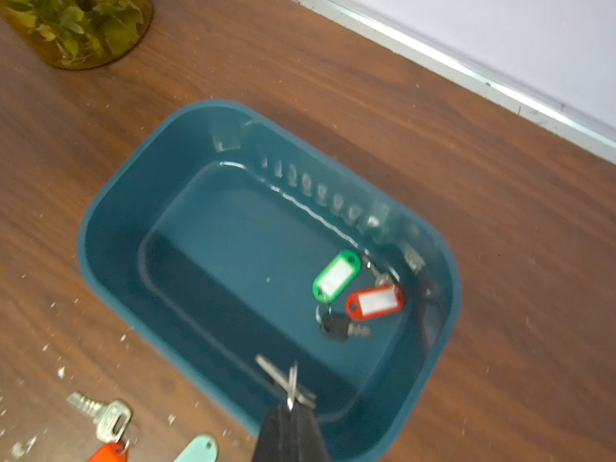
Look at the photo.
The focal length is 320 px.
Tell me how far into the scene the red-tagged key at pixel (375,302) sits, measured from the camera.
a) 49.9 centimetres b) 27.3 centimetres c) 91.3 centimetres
b
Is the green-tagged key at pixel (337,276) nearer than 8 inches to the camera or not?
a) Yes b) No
b
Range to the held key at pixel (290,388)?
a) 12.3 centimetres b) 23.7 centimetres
b
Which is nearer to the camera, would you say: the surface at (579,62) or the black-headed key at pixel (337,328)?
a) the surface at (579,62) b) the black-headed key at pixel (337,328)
b
